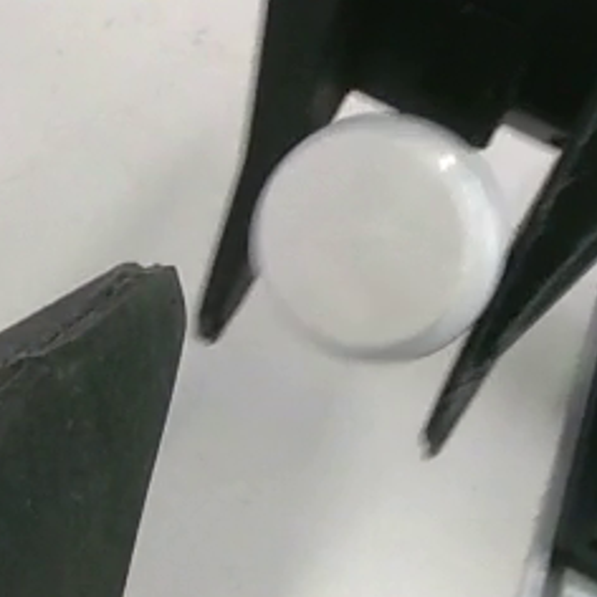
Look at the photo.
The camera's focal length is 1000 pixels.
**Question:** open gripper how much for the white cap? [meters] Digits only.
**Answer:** 0.044

